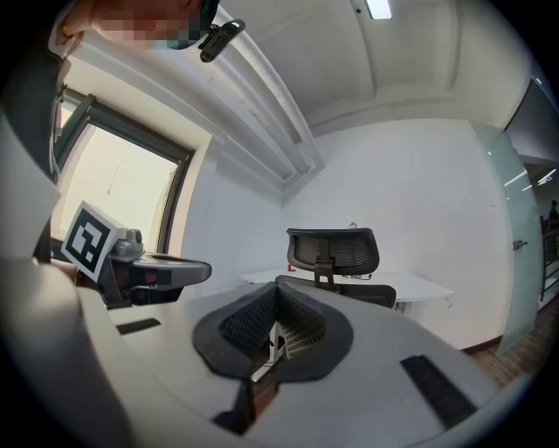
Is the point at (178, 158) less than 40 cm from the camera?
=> no
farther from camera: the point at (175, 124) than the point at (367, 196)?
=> no
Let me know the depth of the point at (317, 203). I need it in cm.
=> 134.3
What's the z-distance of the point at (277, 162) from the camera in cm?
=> 138.8
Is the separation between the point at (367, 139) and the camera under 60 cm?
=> no
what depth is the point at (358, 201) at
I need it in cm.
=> 112.0
